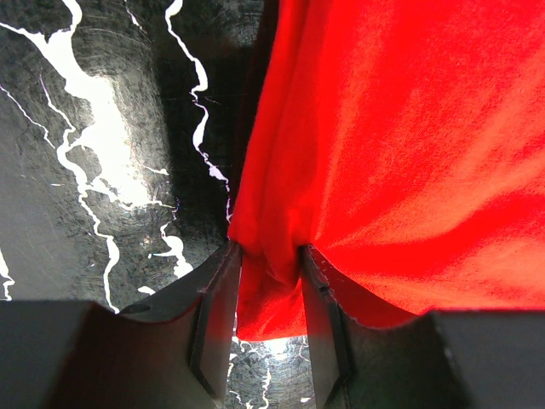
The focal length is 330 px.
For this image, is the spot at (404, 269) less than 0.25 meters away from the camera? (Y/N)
Y
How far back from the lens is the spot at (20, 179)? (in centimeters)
around 11.7 centimeters
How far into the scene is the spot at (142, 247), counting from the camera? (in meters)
around 0.142 meters
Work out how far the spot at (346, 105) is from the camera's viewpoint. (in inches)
around 4.7 inches
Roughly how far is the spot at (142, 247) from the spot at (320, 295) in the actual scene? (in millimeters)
around 86 millimeters
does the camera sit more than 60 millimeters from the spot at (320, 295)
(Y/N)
Y
